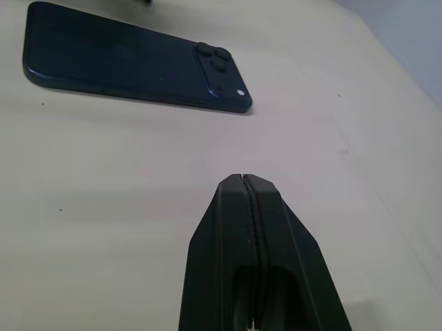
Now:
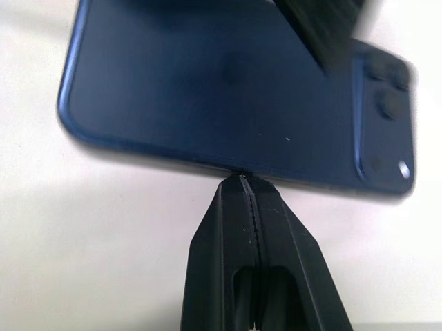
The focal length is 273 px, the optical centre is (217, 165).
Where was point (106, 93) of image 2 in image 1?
out of view
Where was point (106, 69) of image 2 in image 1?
out of view
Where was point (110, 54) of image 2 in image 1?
out of view
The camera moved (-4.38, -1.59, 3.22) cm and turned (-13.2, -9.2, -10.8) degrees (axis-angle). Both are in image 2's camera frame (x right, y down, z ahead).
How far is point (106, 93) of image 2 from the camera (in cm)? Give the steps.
In image 1: out of view, so can't triangulate
Depth ~ 8.4 cm
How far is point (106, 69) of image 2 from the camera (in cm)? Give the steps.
In image 1: out of view, so can't triangulate
Depth ~ 8.6 cm
